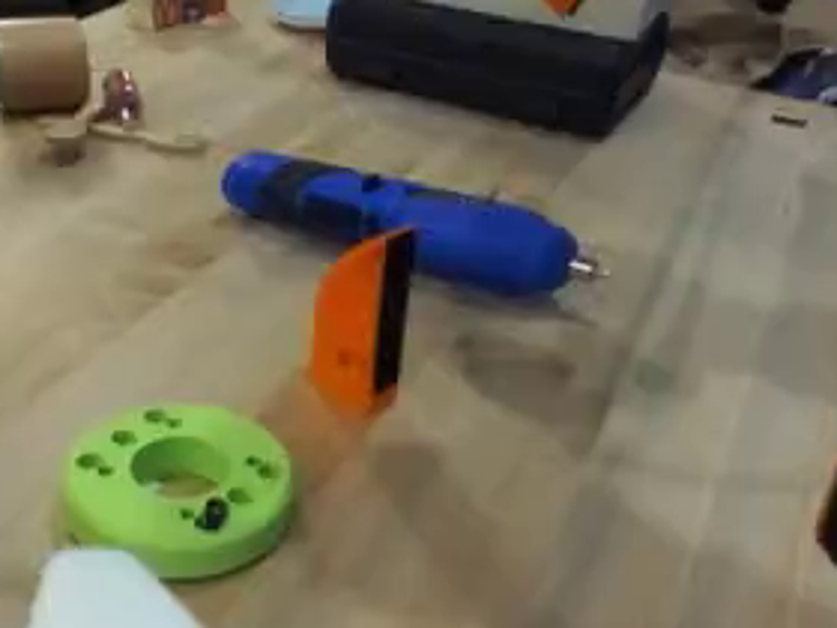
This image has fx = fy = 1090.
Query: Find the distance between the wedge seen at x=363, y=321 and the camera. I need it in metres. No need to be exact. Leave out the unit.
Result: 0.47
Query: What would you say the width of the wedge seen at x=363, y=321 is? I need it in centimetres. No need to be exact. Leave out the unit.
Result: 4
